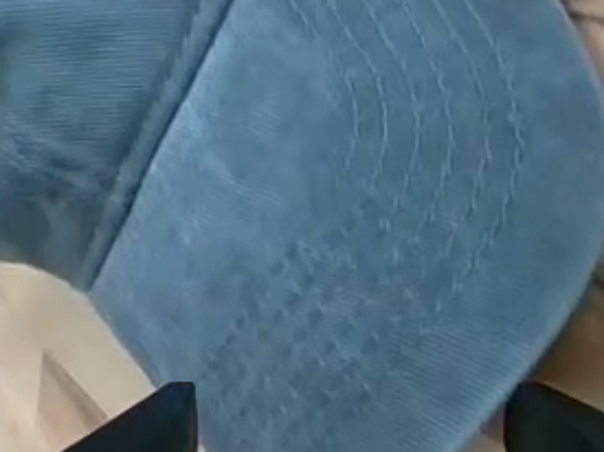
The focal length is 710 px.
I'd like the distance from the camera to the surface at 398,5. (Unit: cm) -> roughly 13.1 centimetres
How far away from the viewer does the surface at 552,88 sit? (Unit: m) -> roughly 0.120 metres
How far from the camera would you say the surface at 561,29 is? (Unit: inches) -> roughly 4.7 inches
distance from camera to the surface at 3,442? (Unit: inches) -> roughly 12.8 inches
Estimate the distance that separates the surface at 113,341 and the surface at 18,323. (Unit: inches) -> roughly 3.0 inches
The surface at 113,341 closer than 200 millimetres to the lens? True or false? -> false
